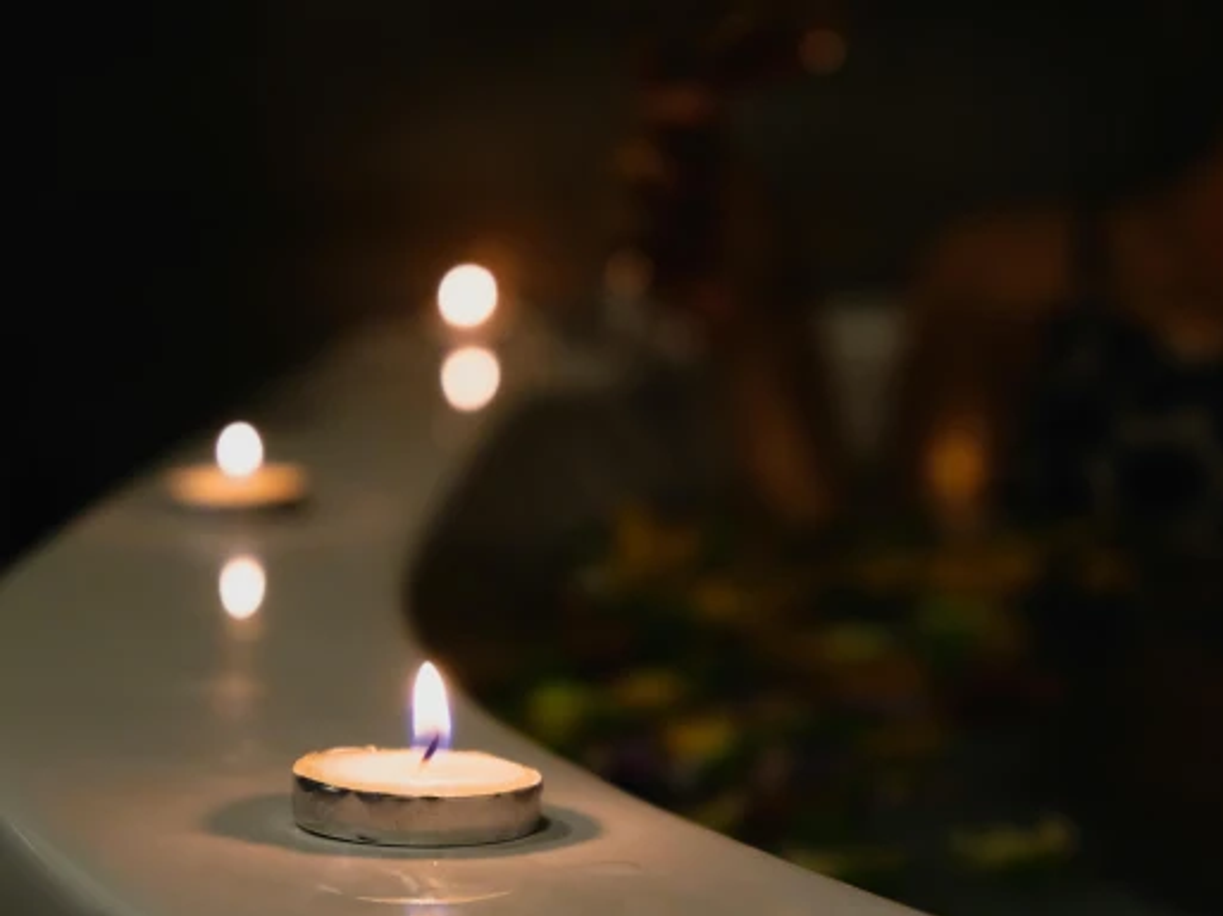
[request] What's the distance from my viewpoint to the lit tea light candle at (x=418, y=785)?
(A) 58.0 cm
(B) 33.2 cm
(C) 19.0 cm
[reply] (A)
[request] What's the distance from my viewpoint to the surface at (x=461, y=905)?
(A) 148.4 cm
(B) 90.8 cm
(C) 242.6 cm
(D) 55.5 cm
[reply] (D)
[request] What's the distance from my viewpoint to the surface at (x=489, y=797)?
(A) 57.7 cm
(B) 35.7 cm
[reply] (A)
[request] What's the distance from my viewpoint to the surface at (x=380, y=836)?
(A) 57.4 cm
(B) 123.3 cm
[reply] (A)
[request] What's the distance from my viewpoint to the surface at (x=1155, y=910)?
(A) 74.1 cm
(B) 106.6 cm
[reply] (A)
